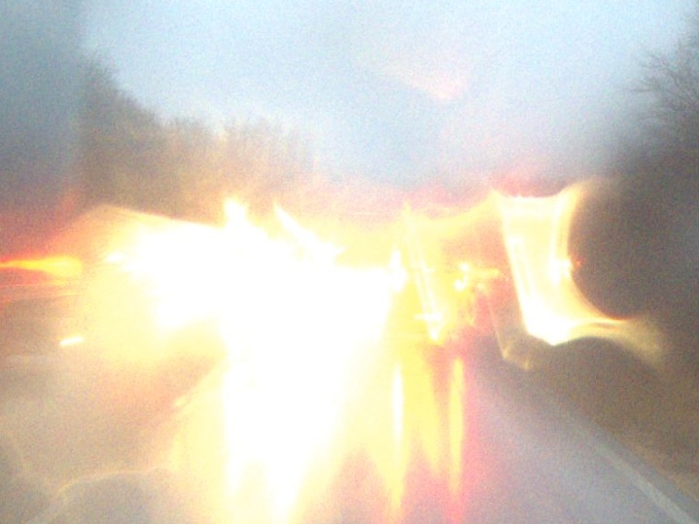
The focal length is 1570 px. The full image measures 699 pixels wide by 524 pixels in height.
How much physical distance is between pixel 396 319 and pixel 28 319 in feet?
54.6

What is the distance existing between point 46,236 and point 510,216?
60896 millimetres

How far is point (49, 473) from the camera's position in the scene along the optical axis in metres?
11.0

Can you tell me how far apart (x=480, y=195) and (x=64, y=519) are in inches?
2537

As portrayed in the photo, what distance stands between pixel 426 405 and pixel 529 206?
4529 centimetres

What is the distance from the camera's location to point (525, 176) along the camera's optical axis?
73.1 metres

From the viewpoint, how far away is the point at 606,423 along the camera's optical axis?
51.7 feet

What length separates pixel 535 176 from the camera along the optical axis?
7310cm

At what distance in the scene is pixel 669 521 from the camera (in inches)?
379

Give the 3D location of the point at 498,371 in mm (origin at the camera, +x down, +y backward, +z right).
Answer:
(4878, -73194, 6989)

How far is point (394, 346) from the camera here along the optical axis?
28.7 m

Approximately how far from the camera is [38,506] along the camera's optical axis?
959cm

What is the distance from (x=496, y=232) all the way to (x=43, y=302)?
6109cm

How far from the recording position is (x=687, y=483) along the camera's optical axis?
1148cm

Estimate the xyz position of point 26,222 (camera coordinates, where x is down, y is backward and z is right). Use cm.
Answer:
(-29, -1203, -244)

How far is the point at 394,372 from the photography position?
28.6 meters

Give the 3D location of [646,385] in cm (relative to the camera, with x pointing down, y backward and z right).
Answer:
(145, -1929, 368)
